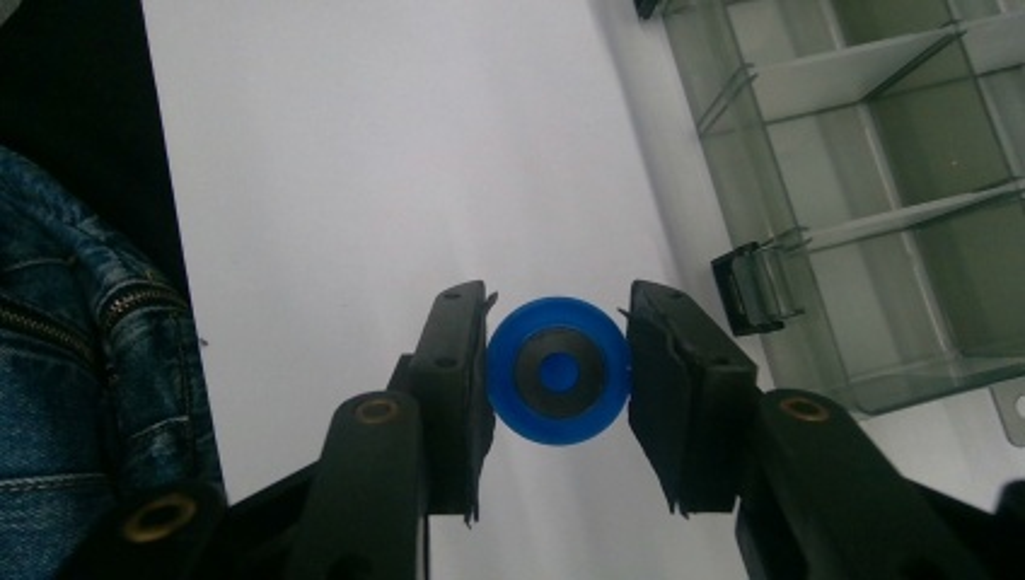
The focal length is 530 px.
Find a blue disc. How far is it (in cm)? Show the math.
Pixel: (557, 346)
Endpoints: (559, 298), (559, 443)
Apparent size = 443 - 298 = 145 px
Actual size ~ 2.4 cm
Depth = focal length * actual size / apparent size = 530 * 2.4 / 145 = 8.8 cm
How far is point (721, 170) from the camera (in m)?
0.176
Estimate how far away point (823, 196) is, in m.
0.185
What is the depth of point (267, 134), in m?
0.185
